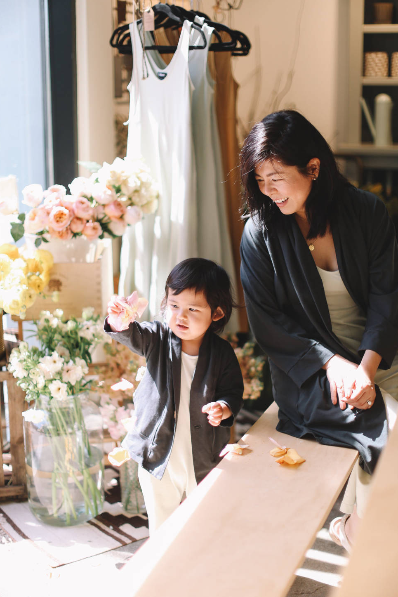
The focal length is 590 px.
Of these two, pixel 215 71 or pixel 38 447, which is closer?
pixel 38 447

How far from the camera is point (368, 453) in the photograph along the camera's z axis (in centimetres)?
145

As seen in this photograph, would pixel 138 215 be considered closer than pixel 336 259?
No

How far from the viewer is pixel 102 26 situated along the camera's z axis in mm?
2383

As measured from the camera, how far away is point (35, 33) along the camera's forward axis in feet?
7.66

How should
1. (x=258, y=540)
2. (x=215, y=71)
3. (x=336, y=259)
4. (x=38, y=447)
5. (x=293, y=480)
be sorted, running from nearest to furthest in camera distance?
(x=258, y=540)
(x=293, y=480)
(x=336, y=259)
(x=38, y=447)
(x=215, y=71)

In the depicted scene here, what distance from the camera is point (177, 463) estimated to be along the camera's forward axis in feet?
5.31

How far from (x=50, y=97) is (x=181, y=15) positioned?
0.62 metres

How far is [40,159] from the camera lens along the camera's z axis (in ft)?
8.03

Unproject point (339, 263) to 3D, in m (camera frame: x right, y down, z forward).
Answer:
(0.38, -0.10, 1.59)

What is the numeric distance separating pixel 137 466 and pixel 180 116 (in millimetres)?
1231

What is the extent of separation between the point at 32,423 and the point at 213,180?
108 cm

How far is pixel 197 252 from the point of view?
2.27 metres

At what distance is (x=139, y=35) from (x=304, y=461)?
152cm

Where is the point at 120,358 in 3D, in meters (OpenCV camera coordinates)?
(-0.29, 0.22, 2.16)

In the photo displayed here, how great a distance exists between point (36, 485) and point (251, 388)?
2.81 feet

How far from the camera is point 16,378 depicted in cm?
203

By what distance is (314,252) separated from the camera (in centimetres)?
164

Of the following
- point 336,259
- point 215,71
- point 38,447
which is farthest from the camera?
point 215,71

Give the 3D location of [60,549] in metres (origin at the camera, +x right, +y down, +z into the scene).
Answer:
(-0.44, 0.79, 1.87)

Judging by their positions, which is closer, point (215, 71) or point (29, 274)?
point (29, 274)

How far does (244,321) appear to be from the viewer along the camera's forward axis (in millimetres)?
2623

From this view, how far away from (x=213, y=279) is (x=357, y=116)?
208 centimetres
